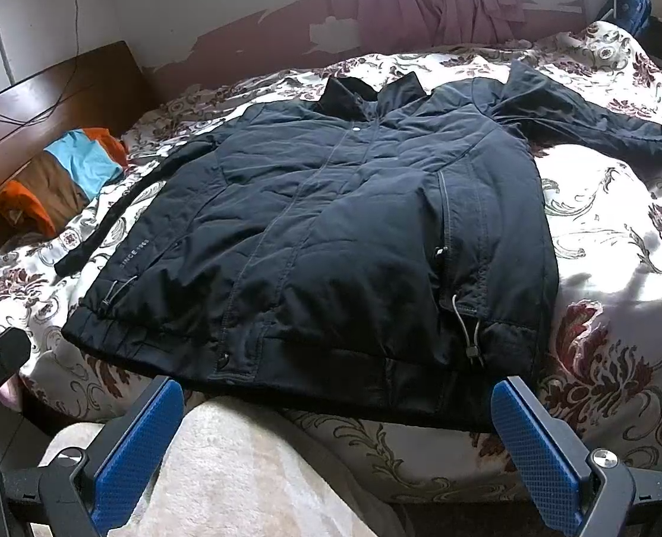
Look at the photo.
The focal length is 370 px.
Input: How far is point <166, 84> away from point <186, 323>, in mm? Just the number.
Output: 1591
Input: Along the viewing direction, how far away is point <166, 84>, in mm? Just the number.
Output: 1471
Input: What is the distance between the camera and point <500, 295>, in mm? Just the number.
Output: 270
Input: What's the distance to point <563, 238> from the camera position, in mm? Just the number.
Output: 291
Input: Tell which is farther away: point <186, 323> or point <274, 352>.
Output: point <186, 323>
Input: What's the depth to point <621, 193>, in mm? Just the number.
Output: 301
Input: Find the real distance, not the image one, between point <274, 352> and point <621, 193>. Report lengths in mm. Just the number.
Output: 388
